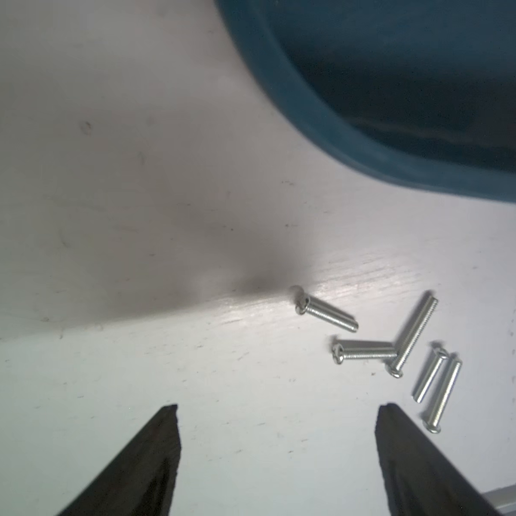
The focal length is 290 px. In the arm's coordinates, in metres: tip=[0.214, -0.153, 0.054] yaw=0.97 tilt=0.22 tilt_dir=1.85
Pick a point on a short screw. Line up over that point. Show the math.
Short screw: at (308, 305)
Going straight down, the gripper lands at: (269, 336)
Error right in the image: about 0.019 m
Error up in the image: about 0.015 m
Image right, in the arm's axes = (cos(yaw), sin(yaw)) = (cos(0.97), sin(0.97)) = (0.565, 0.825)
Image up, in the arm's axes = (-sin(yaw), cos(yaw)) = (-0.825, 0.565)
Move = error right * image right + error up * image up = 0.019 * (0.565, 0.825) + 0.015 * (-0.825, 0.565) = (-0.002, 0.024) m
New position = tip + move = (0.214, -0.153) + (-0.002, 0.024) = (0.212, -0.129) m
Distance to move = sqrt((-0.002)^2 + 0.024^2) = 0.024 m
Lined up before the move (within 0.02 m)? 0.024 >= 0.02, so no
